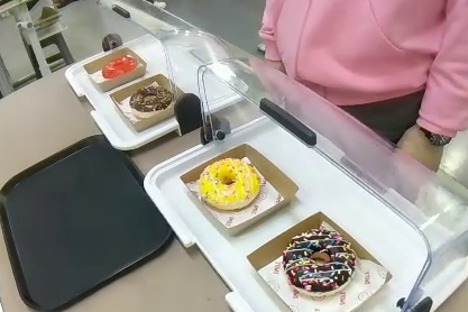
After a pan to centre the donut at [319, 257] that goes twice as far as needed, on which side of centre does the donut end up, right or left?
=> left
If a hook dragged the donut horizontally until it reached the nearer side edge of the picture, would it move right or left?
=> right
